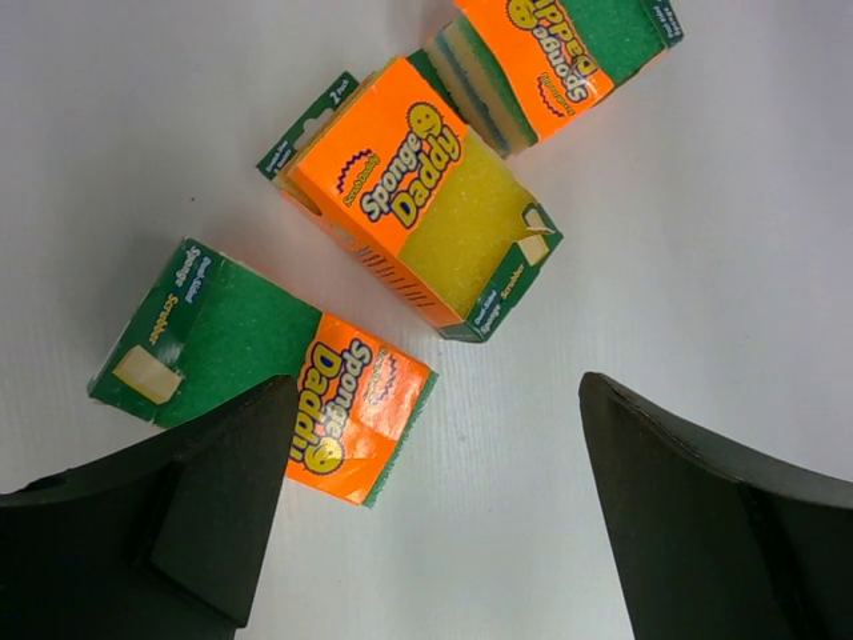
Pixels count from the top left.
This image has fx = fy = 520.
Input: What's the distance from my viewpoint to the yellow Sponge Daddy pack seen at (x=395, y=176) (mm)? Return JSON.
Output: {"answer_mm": 224}
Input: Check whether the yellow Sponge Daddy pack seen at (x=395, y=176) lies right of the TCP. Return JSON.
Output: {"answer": false}
